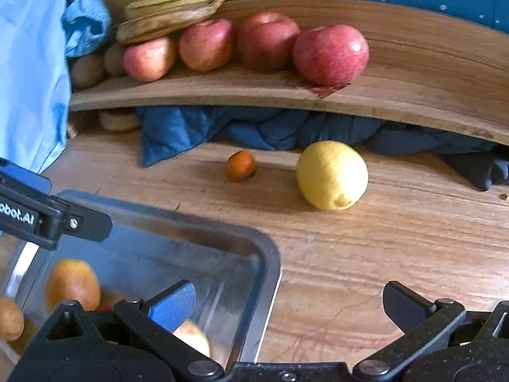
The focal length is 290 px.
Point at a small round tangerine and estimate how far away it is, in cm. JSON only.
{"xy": [240, 165], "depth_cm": 26.7}
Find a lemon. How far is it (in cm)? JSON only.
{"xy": [332, 175], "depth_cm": 21.5}
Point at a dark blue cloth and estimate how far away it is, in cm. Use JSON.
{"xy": [269, 128], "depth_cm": 29.1}
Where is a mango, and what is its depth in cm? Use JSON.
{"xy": [73, 284], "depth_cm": 17.5}
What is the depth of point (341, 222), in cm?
24.5
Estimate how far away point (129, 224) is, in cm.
25.4
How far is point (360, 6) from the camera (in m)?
0.243
